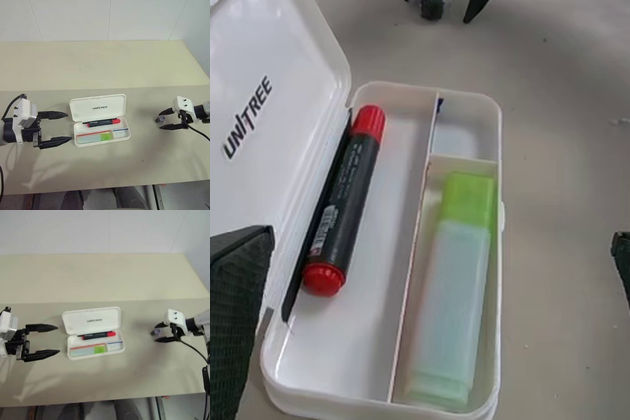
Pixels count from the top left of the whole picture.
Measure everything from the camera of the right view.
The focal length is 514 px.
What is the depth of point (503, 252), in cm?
23.7
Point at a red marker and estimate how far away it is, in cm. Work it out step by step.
Position in the image: (342, 202)
Opposite edges: (327, 195), (363, 205)
Size in the image = sqrt((363 - 327)^2 + (205 - 195)^2) = 37 px
Real size: about 1.7 cm
Distance from the camera = focal length * real size / size in the image = 514 * 1.7 / 37 = 23.6 cm
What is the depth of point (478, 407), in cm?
17.8
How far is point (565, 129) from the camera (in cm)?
30.4
